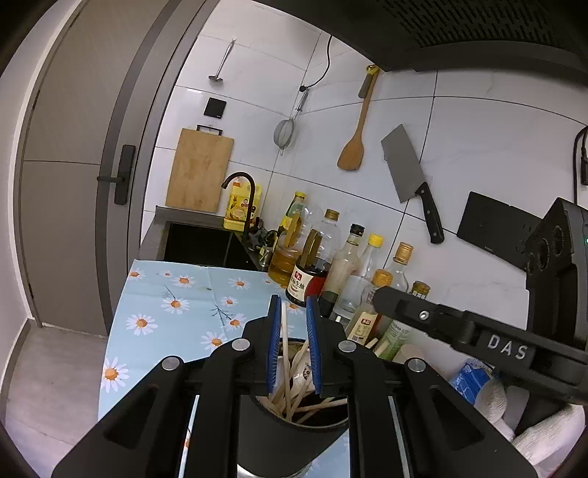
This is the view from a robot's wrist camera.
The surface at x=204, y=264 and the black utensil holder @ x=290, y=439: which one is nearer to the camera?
The black utensil holder @ x=290, y=439
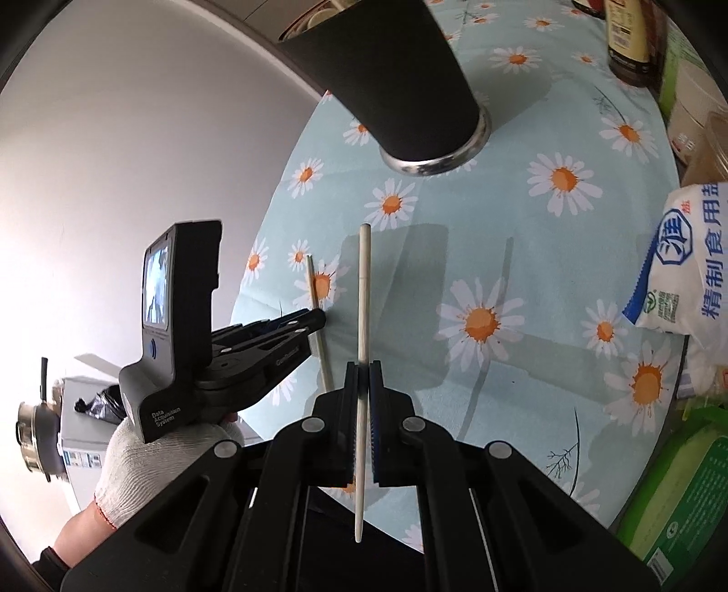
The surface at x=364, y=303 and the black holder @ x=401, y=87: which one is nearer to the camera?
The surface at x=364, y=303
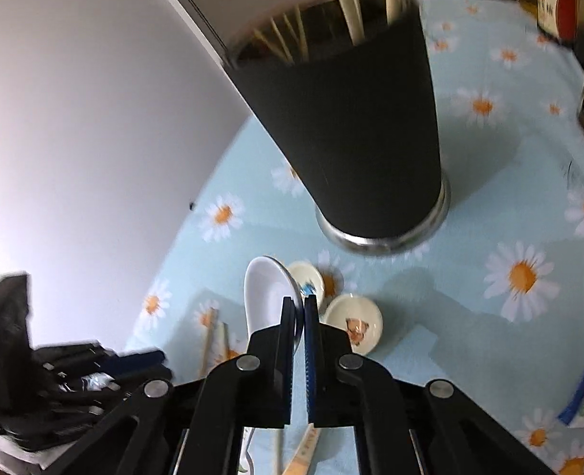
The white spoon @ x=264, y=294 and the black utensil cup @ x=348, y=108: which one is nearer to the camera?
The black utensil cup
